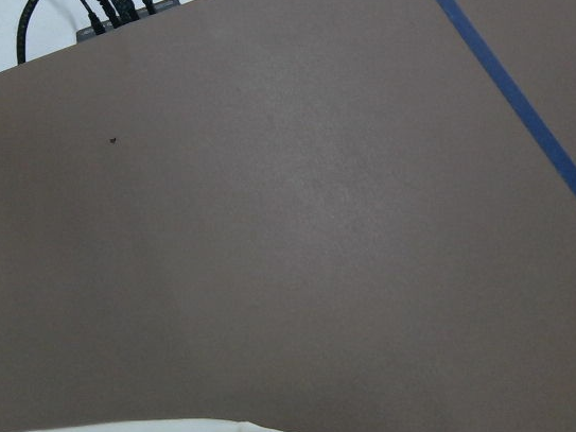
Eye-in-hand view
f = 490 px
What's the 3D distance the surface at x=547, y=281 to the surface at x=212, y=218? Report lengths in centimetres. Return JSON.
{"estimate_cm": 16.6}
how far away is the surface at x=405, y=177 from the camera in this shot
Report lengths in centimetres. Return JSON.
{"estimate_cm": 25.5}
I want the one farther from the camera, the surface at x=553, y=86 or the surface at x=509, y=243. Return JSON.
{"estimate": "surface at x=553, y=86"}
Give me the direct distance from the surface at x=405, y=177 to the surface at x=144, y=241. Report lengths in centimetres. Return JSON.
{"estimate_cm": 13.8}
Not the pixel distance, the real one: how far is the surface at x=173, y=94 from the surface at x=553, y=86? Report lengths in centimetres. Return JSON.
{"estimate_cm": 21.5}
